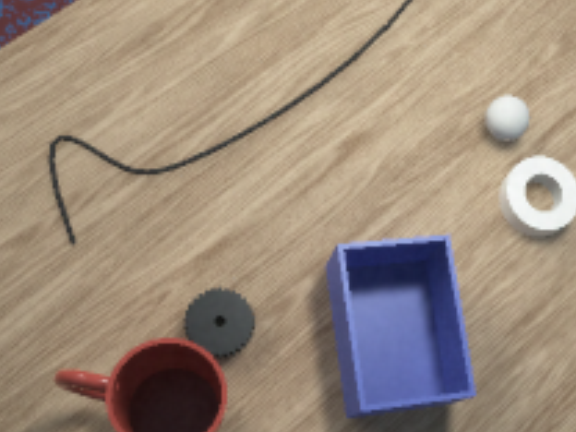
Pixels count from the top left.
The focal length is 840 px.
Range to the bin located at (400,325)?
=> 24.1 inches
How far is the mug located at (159,397) from me, looking through this camera?
=> 22.9 inches
What is the distance between the camera and the gear located at (220,311)?
=> 23.3 inches
Tell me how far into the scene point (411,289) sits, measured from the camera.
=> 24.5 inches
What's the spatial distance between the mug located at (159,397) and the bin located at (400,325)?
=> 7.0 inches
Does the camera see point (18,12) from a shorter distance than point (23,76)? Answer yes or no.
=> No
